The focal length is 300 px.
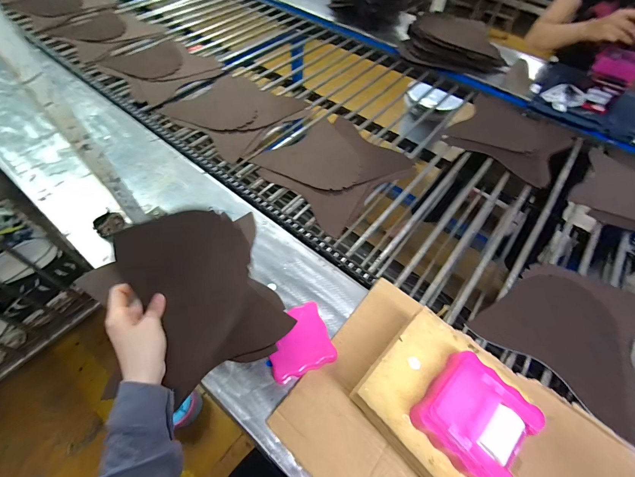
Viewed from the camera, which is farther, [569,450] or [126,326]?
[569,450]

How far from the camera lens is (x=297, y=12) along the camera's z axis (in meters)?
1.234

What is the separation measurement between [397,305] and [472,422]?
215 millimetres

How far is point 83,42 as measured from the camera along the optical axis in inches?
39.53

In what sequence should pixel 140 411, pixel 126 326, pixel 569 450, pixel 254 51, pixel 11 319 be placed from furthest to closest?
pixel 254 51, pixel 11 319, pixel 569 450, pixel 126 326, pixel 140 411

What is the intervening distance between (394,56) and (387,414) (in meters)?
1.103

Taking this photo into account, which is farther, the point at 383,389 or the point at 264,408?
the point at 264,408

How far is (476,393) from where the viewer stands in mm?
340

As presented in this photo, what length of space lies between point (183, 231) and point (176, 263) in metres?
0.051

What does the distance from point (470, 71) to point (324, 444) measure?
114.7cm

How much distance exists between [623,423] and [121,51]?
154.2 cm

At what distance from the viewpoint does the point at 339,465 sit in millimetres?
413

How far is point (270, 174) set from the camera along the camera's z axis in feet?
2.416

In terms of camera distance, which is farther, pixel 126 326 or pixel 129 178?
pixel 129 178

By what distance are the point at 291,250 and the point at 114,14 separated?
122.0cm

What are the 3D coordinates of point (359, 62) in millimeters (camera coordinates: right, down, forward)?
(155, -643, 1090)

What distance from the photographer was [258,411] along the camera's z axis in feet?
1.451

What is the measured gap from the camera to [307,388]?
46.3cm

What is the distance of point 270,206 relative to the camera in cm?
67.8

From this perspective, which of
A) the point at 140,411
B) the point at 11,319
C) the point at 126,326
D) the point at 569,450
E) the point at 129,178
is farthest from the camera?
the point at 11,319

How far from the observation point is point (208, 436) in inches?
40.14

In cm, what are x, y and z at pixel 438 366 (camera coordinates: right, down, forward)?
(15.7, 16.7, 38.9)

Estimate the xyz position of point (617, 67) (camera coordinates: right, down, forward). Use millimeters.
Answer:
(825, -469, 820)
